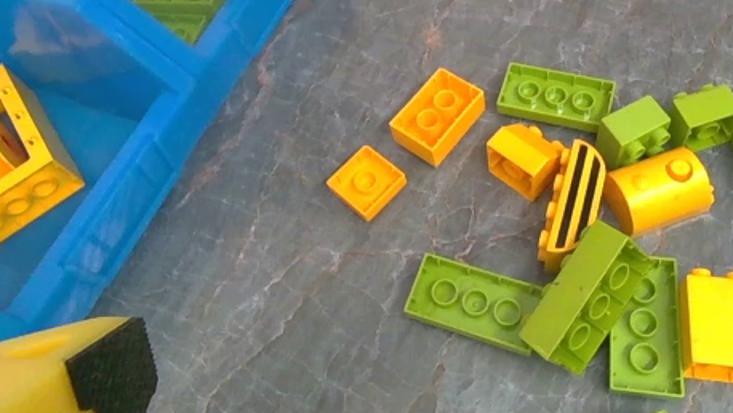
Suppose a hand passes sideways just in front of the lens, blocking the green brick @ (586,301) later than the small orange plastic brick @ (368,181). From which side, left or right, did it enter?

left

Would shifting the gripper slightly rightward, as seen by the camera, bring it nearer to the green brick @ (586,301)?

yes

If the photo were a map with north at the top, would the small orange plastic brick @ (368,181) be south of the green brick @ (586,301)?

no

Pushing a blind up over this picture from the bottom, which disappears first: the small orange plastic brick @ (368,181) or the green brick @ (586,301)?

the green brick

